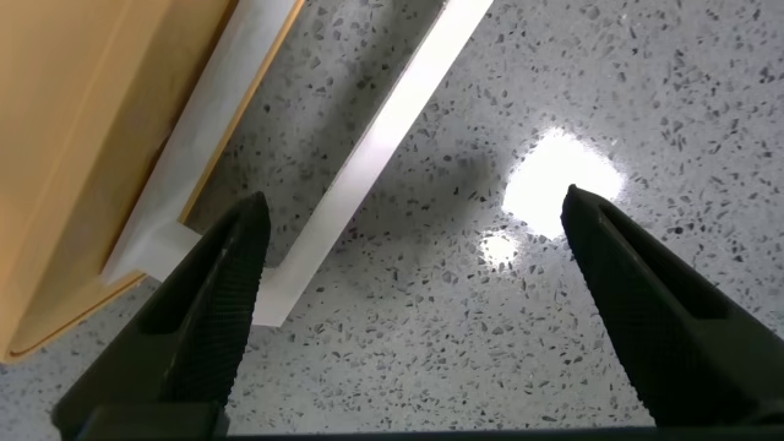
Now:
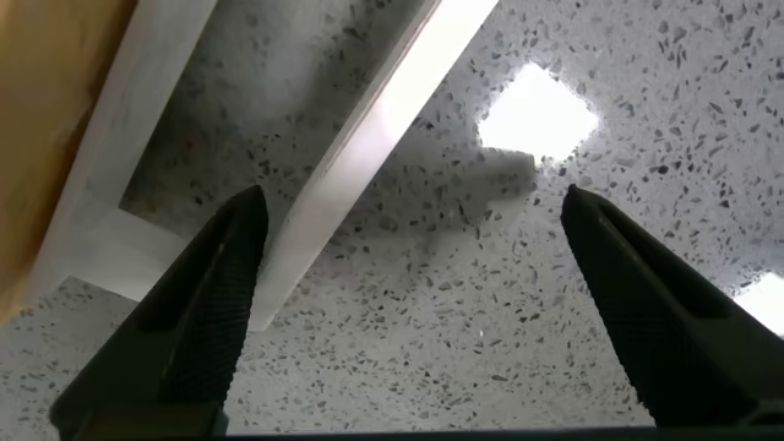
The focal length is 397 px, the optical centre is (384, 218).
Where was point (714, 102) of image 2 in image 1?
[715, 175]
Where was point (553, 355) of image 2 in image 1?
[596, 397]
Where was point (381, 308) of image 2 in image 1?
[443, 350]
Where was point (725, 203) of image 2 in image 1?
[739, 258]
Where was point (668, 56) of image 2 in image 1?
[671, 142]
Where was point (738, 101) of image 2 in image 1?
[734, 174]
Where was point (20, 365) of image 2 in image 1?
hidden
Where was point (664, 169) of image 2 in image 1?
[680, 230]
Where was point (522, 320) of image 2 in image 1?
[566, 362]
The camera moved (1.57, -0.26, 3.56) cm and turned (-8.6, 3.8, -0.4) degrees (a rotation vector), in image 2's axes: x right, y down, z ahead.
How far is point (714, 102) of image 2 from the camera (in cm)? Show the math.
In image 1: (715, 175)
Lens distortion: small
With the camera's turn undone = (715, 175) rotated by (8.6, -3.8, 0.4) degrees = (681, 119)
Shift in x = 681 - 714 = -33 px
Pixels from centre = 681 - 384 = 297 px
Depth = (focal length · move right - pixels from centre · move ahead) / shift = (397 · 1.57 - 297 · 3.56) / (-33) = (623.29 - 1057.32) / (-33) = -434.03 / (-33) = 13.2 cm
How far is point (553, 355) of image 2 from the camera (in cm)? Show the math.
In image 1: (596, 397)
Lens distortion: small
With the camera's turn undone = (596, 397) rotated by (8.6, -3.8, 0.4) degrees = (552, 326)
Shift in y = 326 - 355 = -29 px
Pixels from centre = 326 - 218 = 108 px
Depth = (focal length · move down - pixels from centre · move ahead) / shift = (397 · (-0.26) - 108 · 3.56) / (-29) = (-103.22 - 384.48) / (-29) = -487.7 / (-29) = 16.8 cm
